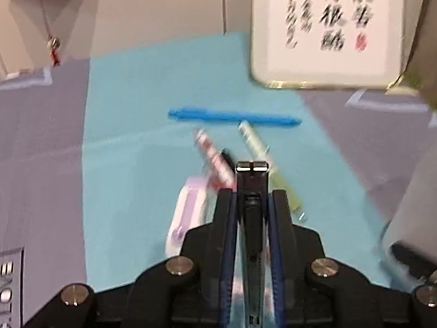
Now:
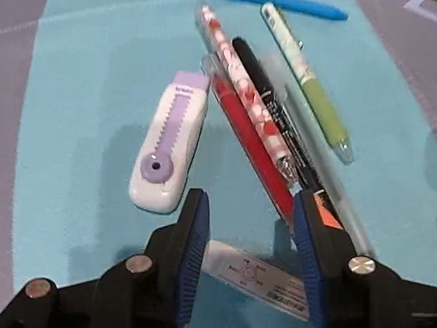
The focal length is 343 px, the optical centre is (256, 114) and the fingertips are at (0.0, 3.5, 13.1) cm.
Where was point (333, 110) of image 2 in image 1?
[292, 189]
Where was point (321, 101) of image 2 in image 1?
[283, 185]
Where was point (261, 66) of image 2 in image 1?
[241, 166]
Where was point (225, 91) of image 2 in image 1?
[218, 186]
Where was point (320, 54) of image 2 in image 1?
[282, 153]
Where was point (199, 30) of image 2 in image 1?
[197, 148]
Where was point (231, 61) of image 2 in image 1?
[221, 167]
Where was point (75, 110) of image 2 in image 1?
[121, 207]
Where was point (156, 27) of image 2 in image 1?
[167, 146]
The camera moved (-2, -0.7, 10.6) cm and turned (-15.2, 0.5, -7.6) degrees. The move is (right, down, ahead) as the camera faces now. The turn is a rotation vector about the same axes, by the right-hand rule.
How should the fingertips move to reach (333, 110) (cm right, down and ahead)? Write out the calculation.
Match in image 1: (292, 189)
Lens distortion: small
Without the rotation = (292, 189) rotated by (15.2, -0.5, 7.6) degrees = (284, 101)
Shift in x = 284 - 333 = -49 px
Pixels from centre = 284 - 256 = 28 px
Depth = (focal length * move right - pixels from centre * move ahead) / shift = (343 * (-2) - 28 * 10.6) / (-49) = (-686 - 296.8) / (-49) = -982.8 / (-49) = 20.1 cm
Right of the camera = (x - centre x) * depth / focal length = (333 - 256) * 20.1 / 343 = 4.5 cm
Down from the camera = (y - centre y) * depth / focal length = (110 - 114) * 20.1 / 343 = -0.2 cm
Offset = (right, down, depth) - fingertips = (4.5, -0.2, 20.1) - (0.0, 3.5, 13.1) = (4.5, -3.7, 7.0) cm
Would closing now pinch that exact spot? no
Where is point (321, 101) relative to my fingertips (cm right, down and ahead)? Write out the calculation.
Match in image 1: (283, 185)
Lens distortion: small
Without the rotation = (283, 185) rotated by (15.2, -0.5, 7.6) degrees = (276, 96)
Shift in x = 276 - 321 = -45 px
Pixels from centre = 276 - 256 = 20 px
Depth = (focal length * move right - pixels from centre * move ahead) / shift = (343 * (-2) - 20 * 10.6) / (-45) = (-686 - 212) / (-45) = -898 / (-45) = 20.0 cm
Right of the camera = (x - centre x) * depth / focal length = (321 - 256) * 20.0 / 343 = 3.8 cm
Down from the camera = (y - centre y) * depth / focal length = (101 - 114) * 20.0 / 343 = -0.8 cm
Offset = (right, down, depth) - fingertips = (3.8, -0.8, 20.0) - (0.0, 3.5, 13.1) = (3.8, -4.3, 6.9) cm
Would closing now pinch that exact spot? no
